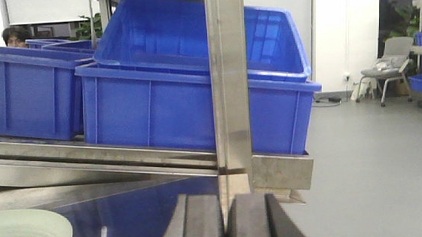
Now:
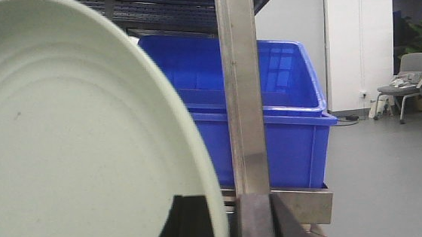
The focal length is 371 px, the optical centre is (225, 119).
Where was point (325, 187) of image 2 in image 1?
[307, 154]
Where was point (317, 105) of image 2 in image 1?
[302, 71]
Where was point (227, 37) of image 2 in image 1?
out of view
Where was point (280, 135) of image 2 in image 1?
[264, 100]
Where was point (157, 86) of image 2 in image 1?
moved
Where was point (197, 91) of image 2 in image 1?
[180, 57]
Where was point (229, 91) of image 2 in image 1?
[213, 50]
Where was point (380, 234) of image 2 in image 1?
[356, 210]
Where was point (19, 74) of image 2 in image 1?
out of view
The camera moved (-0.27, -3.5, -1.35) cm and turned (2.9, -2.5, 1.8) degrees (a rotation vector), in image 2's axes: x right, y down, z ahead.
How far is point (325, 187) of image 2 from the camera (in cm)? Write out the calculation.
In image 1: (307, 154)
Lens distortion: small
With the camera's turn undone = (307, 154) rotated by (-2.9, 2.5, -1.8) degrees = (326, 171)
Parallax in y = 171 - 187 = -16 px
Pixels from centre = 171 - 119 = 52 px
Depth = (focal length * move down - pixels from centre * move ahead) / parallax = (371 * (-3.5) - 52 * (-1.35)) / (-16) = (-1298.5 - (-70.2)) / (-16) = -1228.3 / (-16) = 76.8 cm
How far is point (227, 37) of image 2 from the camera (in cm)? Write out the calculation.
In image 1: out of view, so can't triangulate
Depth by eye: about 62.2 cm
